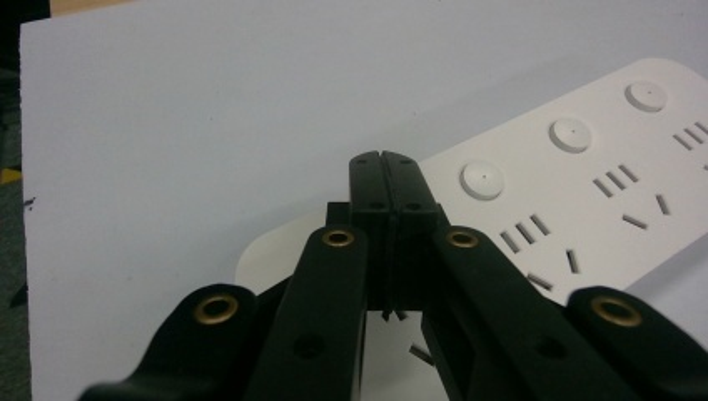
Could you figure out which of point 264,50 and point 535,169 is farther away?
Point 264,50.
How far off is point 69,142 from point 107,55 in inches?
2.3 inches.
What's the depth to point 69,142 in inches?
6.6 inches.
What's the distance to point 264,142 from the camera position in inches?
6.7 inches.
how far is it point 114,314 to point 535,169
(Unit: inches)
6.3 inches.
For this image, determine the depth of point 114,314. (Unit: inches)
5.2 inches.
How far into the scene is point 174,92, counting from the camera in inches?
7.2 inches.
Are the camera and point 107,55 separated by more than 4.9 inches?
Yes.
